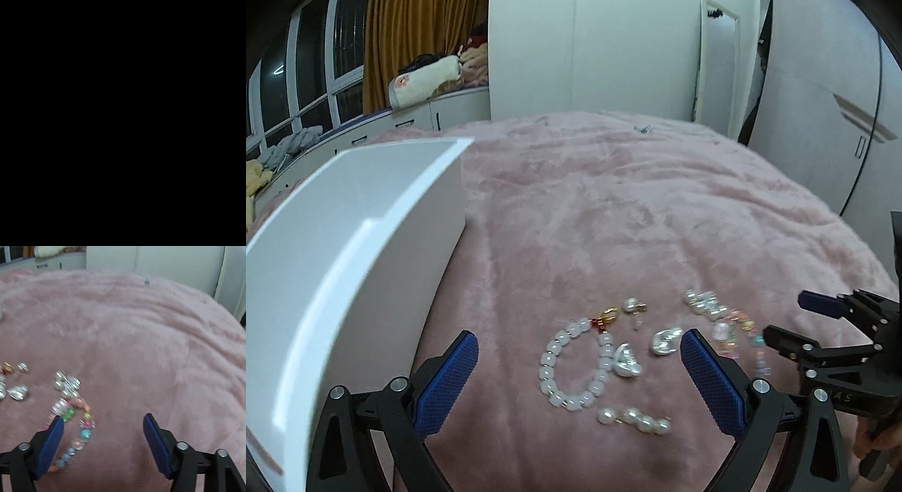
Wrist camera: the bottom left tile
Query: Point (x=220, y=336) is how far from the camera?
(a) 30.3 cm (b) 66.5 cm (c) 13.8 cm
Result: (a)
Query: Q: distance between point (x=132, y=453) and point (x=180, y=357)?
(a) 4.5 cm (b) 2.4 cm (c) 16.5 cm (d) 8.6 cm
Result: (c)
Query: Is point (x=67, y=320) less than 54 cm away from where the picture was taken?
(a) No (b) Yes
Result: (b)
